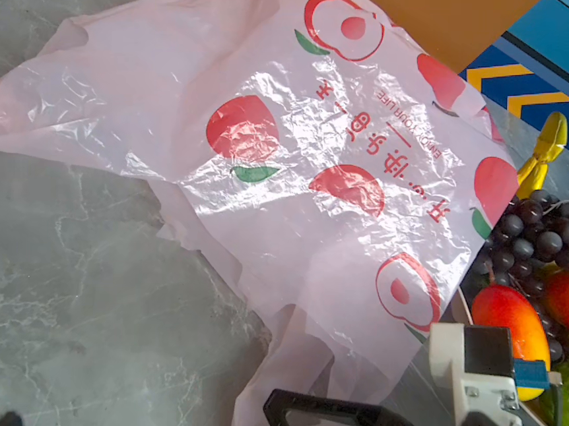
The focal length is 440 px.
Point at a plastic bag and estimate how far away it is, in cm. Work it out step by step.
Pixel: (315, 149)
Edges: (135, 1), (395, 383)
Span in the image = sqrt((395 - 135)**2 + (383 - 1)**2) = 462 px
Actual span ~ 33.7 cm
Depth = focal length * actual span / span in the image = 440 * 33.7 / 462 = 32.1 cm
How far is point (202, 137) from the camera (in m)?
0.33
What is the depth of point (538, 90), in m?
0.69
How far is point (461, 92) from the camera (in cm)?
35.7
